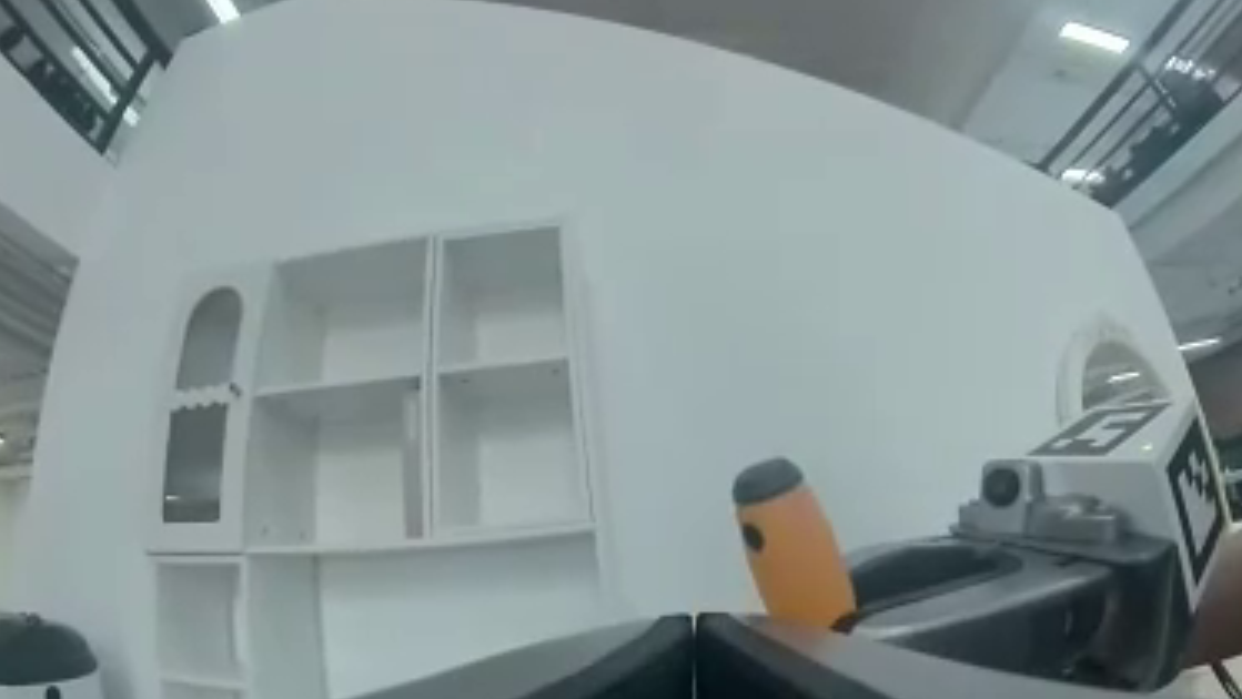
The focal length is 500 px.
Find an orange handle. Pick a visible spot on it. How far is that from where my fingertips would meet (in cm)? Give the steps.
Where the fingertips would meet: pixel (710, 610), depth ≈ 11.0 cm
Orange handle: pixel (794, 554), depth ≈ 13.6 cm
Forward = object depth - fingertip depth = 13.6 - 11.0 = 2.6 cm
Right of the fingertips ≈ 2.5 cm
Down from the fingertips ≈ -0.4 cm
Distance = √(forward² + right² + down²) = √(2.6² + 2.5² + (-0.4)²) = 3.6 cm
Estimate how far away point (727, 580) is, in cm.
106.6
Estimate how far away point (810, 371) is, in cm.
125.2
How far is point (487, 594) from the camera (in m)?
1.00
